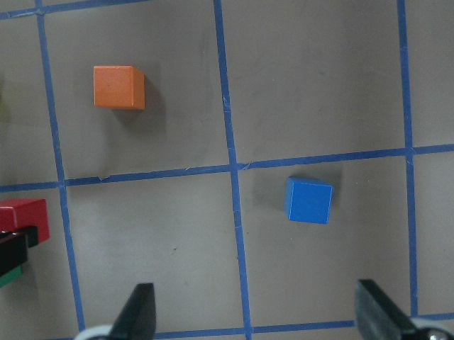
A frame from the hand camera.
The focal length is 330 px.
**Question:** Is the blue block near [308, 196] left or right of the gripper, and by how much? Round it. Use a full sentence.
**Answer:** Taken left-right from the claw, the blue block near [308, 196] is located 8cm right.

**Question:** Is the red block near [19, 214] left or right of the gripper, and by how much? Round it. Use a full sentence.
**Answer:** Taken left-right from the claw, the red block near [19, 214] is located 23cm left.

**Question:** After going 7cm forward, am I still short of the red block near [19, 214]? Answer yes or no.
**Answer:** yes

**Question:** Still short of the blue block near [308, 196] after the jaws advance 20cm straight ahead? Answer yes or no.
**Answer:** yes

